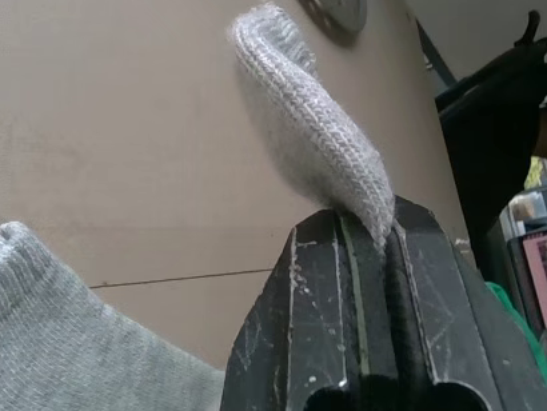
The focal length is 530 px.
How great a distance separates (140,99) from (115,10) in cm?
3.5

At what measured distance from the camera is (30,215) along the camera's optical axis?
0.14 meters

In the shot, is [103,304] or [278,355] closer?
[278,355]

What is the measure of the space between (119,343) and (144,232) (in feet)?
0.13

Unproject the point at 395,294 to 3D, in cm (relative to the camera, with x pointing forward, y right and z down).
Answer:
(6.6, 1.6, 1.1)

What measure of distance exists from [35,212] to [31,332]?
0.03 m

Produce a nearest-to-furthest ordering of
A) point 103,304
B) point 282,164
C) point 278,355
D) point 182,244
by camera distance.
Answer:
1. point 278,355
2. point 282,164
3. point 103,304
4. point 182,244

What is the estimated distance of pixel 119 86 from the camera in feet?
0.62

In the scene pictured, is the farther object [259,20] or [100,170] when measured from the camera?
[100,170]

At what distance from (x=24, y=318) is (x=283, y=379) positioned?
0.09 meters

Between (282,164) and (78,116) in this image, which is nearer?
(282,164)

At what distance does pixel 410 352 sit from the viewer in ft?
0.20

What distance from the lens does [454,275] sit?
0.222 ft

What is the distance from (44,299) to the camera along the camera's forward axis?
0.14 m

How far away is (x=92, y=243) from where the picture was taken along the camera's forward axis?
15.8 cm

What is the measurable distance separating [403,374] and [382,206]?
2.4 cm

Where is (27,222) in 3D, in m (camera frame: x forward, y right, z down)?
(0.142, -0.064, 0.004)

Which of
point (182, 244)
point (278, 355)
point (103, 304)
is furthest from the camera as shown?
point (182, 244)

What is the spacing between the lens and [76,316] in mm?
142

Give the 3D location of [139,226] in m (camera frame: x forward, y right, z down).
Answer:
(0.178, -0.044, 0.007)

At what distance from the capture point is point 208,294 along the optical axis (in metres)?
0.20

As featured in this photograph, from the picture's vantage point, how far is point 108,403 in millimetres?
142

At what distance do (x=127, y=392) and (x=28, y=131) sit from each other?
7.8cm
